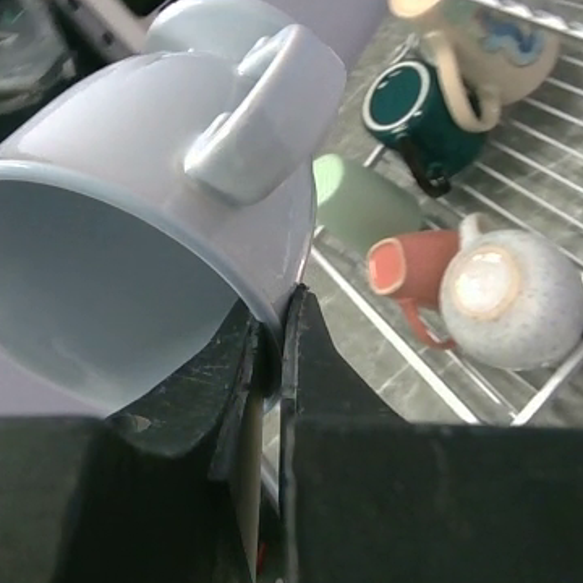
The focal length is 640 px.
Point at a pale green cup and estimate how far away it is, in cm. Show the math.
Position in the image: (361, 208)
Edge pixels: (339, 240), (380, 175)
Span in pixels = sqrt((380 - 339)^2 + (240 - 175)^2) = 77 px
True span ≈ 7.0 cm
Distance from the camera = focal length * true span / span in pixels = 640 * 7.0 / 77 = 58.2 cm
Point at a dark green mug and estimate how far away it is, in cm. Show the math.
Position in the image: (405, 114)
Edge pixels: (379, 76), (464, 167)
Span in pixels = sqrt((464 - 379)^2 + (167 - 76)^2) = 125 px
True span ≈ 11.4 cm
Distance from the camera = focal length * true span / span in pixels = 640 * 11.4 / 125 = 58.4 cm
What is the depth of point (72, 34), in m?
0.264
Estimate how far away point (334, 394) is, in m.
0.086
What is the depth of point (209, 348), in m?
0.106
